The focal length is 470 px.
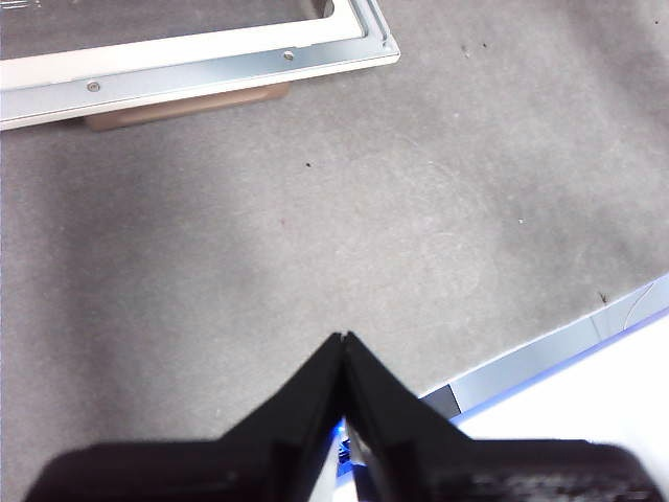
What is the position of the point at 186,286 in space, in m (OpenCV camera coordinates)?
(-0.098, 0.022, 0.300)

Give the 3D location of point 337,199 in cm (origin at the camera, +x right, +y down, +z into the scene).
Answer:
(-0.4, -3.9, 34.9)

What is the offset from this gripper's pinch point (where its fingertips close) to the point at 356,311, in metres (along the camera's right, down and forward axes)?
(0.009, 0.012, 0.208)

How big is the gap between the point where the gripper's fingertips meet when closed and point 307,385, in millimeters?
26

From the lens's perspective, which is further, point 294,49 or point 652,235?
point 652,235

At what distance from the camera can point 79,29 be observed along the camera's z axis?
323mm

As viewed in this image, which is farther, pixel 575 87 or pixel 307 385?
pixel 575 87

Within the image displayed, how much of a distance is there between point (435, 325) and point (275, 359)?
4.70 inches

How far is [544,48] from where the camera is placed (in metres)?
0.46

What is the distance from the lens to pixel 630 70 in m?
0.49

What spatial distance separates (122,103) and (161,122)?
4.9cm

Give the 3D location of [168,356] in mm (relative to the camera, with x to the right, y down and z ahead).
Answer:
(-104, 63, 286)

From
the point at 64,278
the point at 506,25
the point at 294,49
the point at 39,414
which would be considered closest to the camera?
the point at 39,414

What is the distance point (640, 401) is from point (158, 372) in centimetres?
37.2

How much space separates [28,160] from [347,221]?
0.676 ft

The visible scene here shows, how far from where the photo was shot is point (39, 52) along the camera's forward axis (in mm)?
311

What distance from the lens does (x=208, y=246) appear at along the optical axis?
12.24 inches

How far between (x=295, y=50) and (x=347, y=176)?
9.4 centimetres

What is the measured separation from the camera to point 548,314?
380 millimetres

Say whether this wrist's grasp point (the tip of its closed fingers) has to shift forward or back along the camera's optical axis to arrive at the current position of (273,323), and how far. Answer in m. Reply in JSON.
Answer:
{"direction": "forward", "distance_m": 0.187}

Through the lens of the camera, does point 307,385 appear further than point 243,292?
No

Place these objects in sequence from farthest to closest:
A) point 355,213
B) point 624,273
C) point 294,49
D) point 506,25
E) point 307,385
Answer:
point 506,25 > point 624,273 > point 355,213 > point 294,49 > point 307,385

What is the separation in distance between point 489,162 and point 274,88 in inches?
7.38

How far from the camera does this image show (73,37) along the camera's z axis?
0.32 metres

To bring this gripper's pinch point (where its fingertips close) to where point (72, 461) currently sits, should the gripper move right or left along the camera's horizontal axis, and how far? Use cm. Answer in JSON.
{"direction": "left", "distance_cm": 3.2}

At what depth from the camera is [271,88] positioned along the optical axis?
1.148 feet

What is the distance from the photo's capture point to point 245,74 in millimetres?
304
